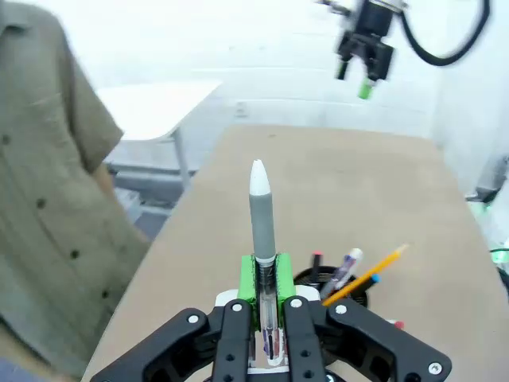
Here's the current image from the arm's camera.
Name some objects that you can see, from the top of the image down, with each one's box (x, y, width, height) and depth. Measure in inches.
1. white table: [98, 80, 122, 109], 37.0 in
2. white and purple pen: [320, 248, 43, 52], 10.8 in
3. black marker with red cap: [309, 251, 13, 38], 11.3 in

